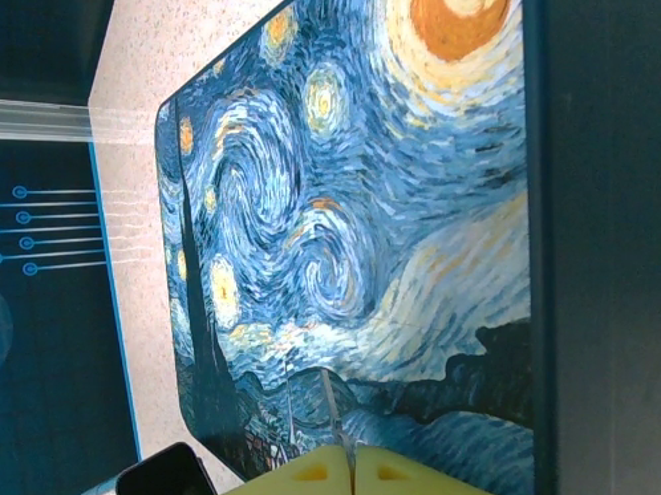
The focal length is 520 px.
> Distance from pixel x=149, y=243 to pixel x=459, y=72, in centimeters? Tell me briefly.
The direct distance between pixel x=459, y=72 and pixel x=149, y=243 works out to 48.9 cm.
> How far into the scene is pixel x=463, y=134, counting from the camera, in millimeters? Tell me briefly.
The distance from the camera to pixel x=463, y=134 is 75 mm.
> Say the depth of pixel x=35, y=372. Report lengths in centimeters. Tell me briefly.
Pixel x=35, y=372 lies at roughly 68.9 cm from the camera.
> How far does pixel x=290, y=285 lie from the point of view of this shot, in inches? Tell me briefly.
The depth of pixel x=290, y=285 is 4.8 in.
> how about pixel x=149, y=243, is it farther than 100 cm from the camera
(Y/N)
N
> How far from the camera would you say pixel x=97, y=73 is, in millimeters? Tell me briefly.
The range from the camera to pixel x=97, y=73 is 672 mm.
